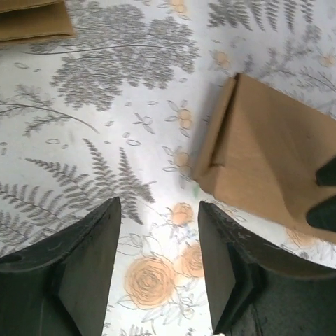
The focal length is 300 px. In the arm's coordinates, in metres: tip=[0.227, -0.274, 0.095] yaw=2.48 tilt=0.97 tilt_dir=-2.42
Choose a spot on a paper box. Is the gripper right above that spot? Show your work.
Paper box: at (270, 154)
Where the gripper would land: (129, 203)
Gap right in the picture ~ 0.094 m
Gap up in the picture ~ 0.035 m
Picture right, in the arm's axes = (cos(yaw), sin(yaw)) = (cos(2.48), sin(2.48)) = (-0.789, 0.614)
Picture up, in the arm's axes = (-sin(yaw), cos(yaw)) = (-0.614, -0.789)
Move = gap right * picture right + gap up * picture up = 0.094 * (-0.789, 0.614) + 0.035 * (-0.614, -0.789) = (-0.096, 0.030) m
New position = tip + move = (0.227, -0.274) + (-0.096, 0.030) = (0.131, -0.244) m
Length of the move = sqrt((-0.096)**2 + 0.030**2) = 0.101 m
Lined up (within 0.02 m)? 0.101 >= 0.02, so no
